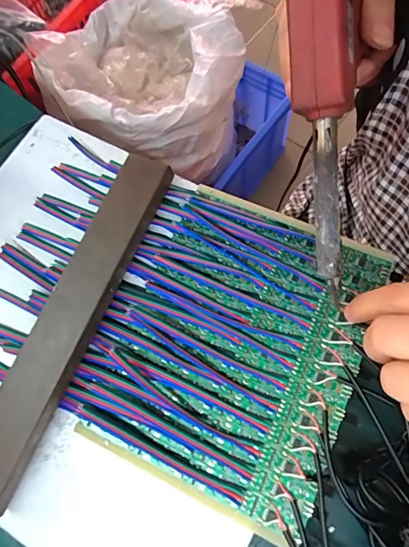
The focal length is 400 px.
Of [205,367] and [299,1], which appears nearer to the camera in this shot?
[299,1]

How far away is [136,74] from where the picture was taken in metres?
0.760

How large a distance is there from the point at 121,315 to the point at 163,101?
2.031 feet

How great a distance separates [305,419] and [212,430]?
5.0 centimetres

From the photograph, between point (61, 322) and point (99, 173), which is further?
point (99, 173)

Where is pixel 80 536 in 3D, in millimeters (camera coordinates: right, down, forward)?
(-64, 135, 221)

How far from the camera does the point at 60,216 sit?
0.883 ft

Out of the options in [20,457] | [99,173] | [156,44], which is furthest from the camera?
[156,44]

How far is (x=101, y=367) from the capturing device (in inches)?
9.39

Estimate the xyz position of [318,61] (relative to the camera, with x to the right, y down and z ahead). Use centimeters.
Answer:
(5.4, -10.1, 18.4)

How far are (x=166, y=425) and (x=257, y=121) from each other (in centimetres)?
106.9

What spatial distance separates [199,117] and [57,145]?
0.442 meters

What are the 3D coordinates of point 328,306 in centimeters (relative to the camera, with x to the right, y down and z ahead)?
(7.2, 1.9, 23.6)

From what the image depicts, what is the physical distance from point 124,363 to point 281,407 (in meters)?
0.091

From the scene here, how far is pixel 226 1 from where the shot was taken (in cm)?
76.0

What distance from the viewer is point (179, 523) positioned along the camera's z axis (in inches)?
8.60

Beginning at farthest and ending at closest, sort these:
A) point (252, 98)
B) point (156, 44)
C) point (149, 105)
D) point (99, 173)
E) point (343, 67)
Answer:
point (252, 98)
point (156, 44)
point (149, 105)
point (99, 173)
point (343, 67)

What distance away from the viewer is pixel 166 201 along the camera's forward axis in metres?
0.261

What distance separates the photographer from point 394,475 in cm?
23.7

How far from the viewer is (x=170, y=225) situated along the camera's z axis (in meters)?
0.259

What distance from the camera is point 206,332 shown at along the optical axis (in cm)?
24.0

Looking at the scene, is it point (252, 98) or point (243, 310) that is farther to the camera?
point (252, 98)

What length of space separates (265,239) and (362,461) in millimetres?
143
